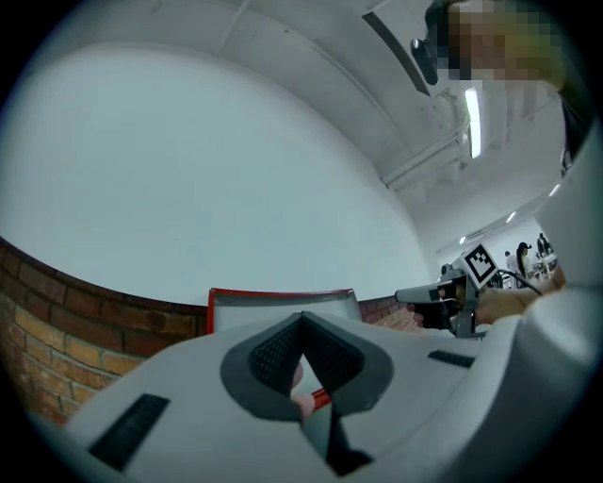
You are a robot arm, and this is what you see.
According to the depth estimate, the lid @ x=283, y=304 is 27 centimetres from the camera.
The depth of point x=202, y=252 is 22 centimetres.
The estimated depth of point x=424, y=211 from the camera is 252 centimetres.
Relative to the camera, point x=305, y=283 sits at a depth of 33 centimetres.
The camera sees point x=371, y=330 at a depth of 7 centimetres.
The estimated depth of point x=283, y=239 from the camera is 34 centimetres.
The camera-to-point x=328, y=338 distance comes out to 7 centimetres.
